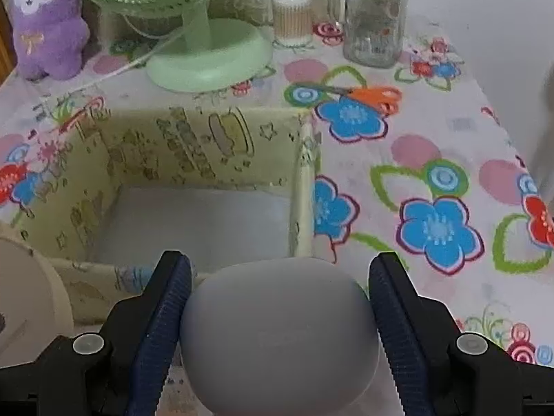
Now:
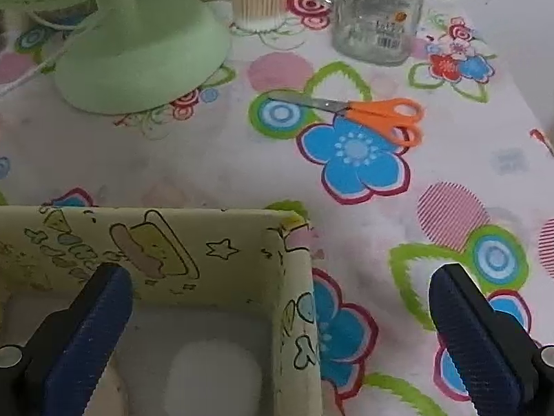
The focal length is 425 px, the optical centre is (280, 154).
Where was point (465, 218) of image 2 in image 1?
[424, 154]
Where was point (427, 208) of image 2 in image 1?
[398, 147]
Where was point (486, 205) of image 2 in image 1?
[441, 148]
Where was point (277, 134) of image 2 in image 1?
[301, 105]
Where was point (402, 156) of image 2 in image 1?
[384, 119]
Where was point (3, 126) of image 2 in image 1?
[106, 99]
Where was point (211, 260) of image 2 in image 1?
[262, 140]
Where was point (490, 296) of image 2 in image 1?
[438, 198]
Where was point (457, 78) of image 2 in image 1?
[430, 76]
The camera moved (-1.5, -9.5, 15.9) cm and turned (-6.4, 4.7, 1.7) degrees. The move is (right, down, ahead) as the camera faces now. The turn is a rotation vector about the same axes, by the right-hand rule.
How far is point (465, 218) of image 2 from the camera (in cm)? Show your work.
Match in image 1: (424, 154)
Lens distortion: too large to triangulate
Depth ≈ 27.2 cm
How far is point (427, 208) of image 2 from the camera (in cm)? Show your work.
Match in image 1: (398, 147)
Lens distortion: too large to triangulate
Depth ≈ 27.8 cm
